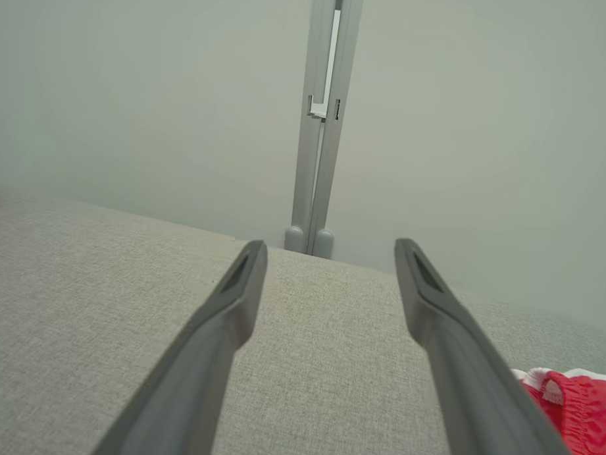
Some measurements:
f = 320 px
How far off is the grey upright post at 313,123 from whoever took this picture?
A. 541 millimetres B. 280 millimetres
A
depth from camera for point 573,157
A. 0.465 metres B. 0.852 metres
A
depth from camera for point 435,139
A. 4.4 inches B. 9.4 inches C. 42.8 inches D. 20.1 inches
D
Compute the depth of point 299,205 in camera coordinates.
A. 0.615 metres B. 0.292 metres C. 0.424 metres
A
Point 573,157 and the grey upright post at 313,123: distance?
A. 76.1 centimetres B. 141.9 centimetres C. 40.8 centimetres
C
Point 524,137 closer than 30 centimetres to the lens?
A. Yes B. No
B
